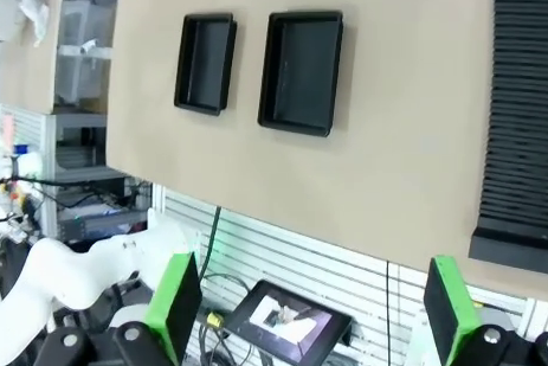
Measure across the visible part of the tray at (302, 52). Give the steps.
Physical size ≈ 18.8 cm
Edges: (294, 132), (307, 12)
Apparent size = √((307 - 294)² + (132 - 12)²) = 121 px
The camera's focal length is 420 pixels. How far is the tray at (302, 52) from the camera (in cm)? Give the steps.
Depth = focal length · physical size / apparent size = 420 · 18.8 / 121 = 65.3 cm
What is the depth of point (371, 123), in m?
0.609
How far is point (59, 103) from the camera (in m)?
2.066
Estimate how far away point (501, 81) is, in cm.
47.9
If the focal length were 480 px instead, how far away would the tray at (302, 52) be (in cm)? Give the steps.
Depth = focal length · physical size / apparent size = 480 · 18.8 / 121 = 74.6 cm
